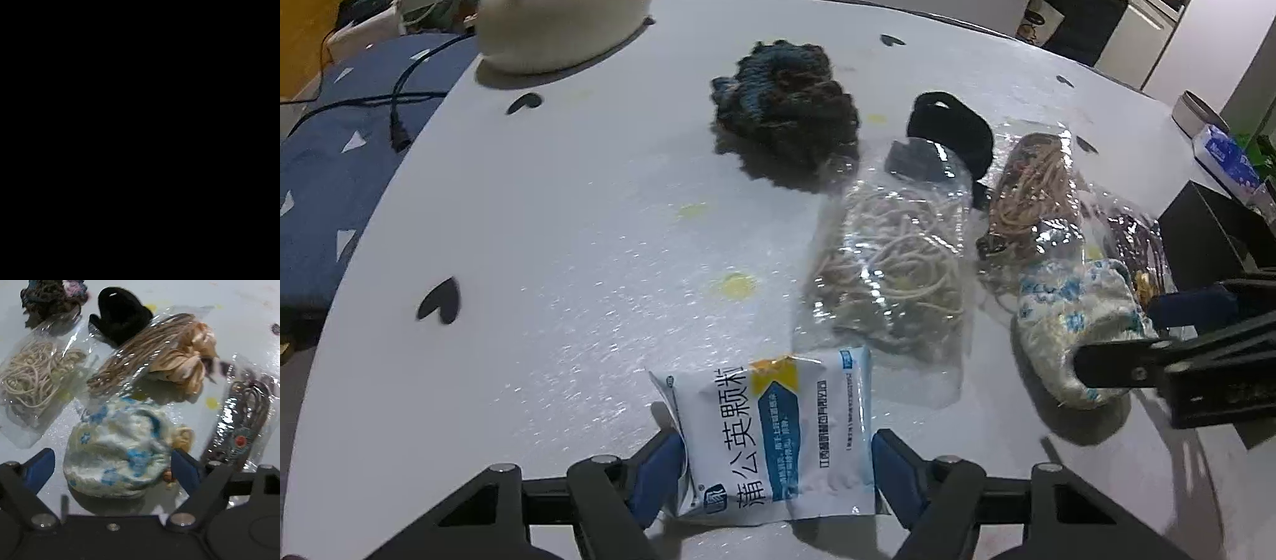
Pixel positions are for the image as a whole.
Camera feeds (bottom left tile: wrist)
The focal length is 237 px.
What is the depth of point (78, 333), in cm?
27.9
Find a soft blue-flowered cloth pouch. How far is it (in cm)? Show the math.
Position in the image: (116, 459)
Opposite edges: (101, 497), (140, 402)
Size in the image = √((140 - 101)² + (497 - 402)²) = 103 px
Physical size ≈ 6.9 cm
Distance = focal length × physical size / size in the image = 237 × 6.9 / 103 = 15.9 cm
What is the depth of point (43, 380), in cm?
20.7
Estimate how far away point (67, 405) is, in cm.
23.2
